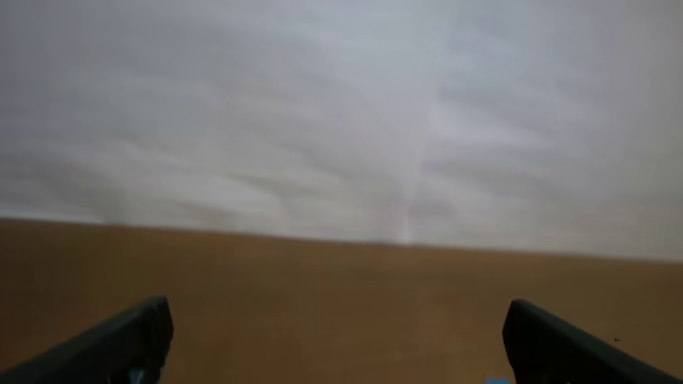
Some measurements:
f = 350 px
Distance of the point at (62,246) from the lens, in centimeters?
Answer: about 53 centimeters
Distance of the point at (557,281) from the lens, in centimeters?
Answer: about 64 centimeters
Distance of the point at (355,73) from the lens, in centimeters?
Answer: about 59 centimeters
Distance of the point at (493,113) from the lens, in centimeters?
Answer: about 64 centimeters
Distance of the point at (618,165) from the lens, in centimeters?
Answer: about 71 centimeters
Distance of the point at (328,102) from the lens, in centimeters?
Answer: about 60 centimeters
